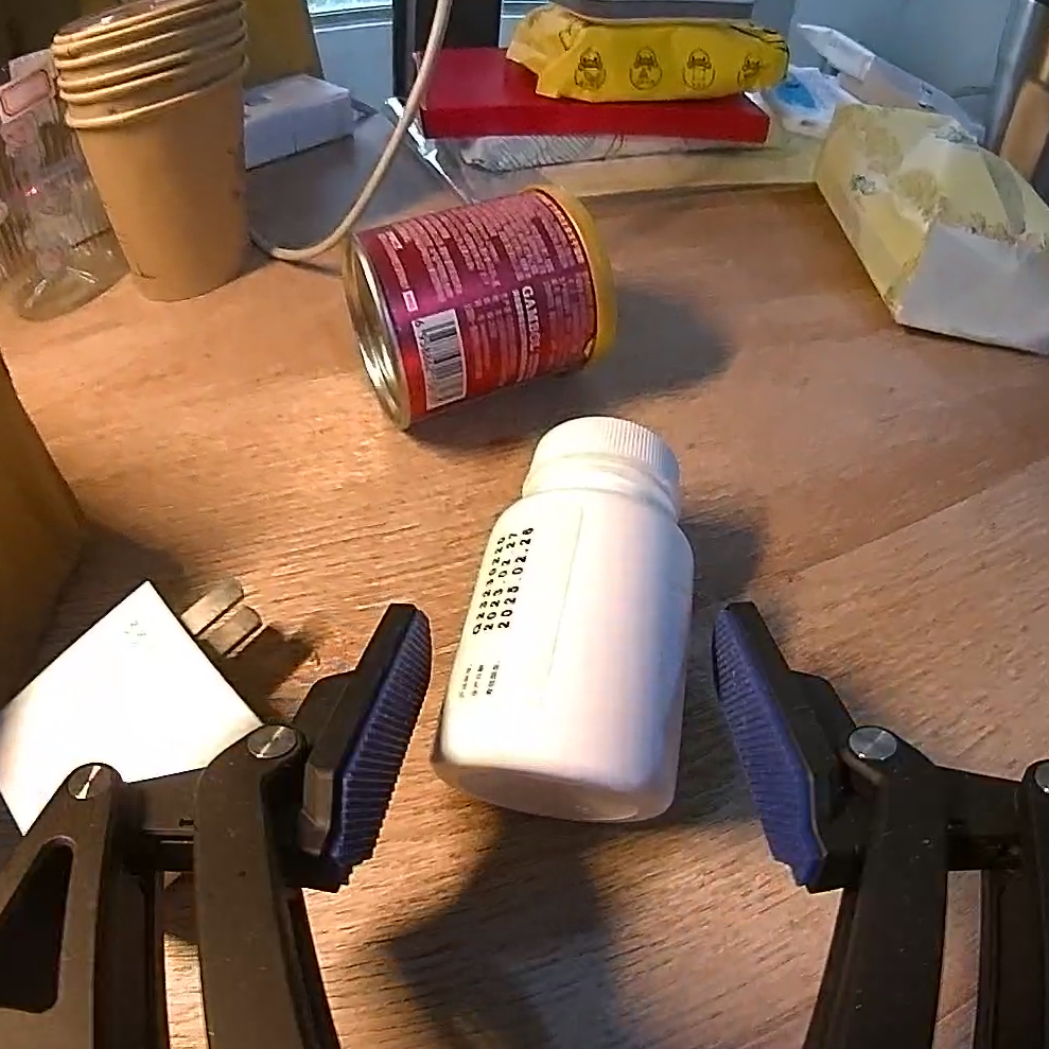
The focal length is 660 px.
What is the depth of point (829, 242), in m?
0.279
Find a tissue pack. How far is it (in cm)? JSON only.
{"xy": [953, 250], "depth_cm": 20.7}
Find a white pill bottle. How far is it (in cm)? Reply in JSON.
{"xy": [576, 643], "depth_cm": 10.1}
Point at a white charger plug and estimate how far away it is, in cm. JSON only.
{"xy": [120, 706], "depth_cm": 9.4}
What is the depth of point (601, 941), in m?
0.099
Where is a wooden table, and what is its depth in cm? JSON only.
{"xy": [953, 558], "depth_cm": 16.6}
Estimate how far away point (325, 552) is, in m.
0.154
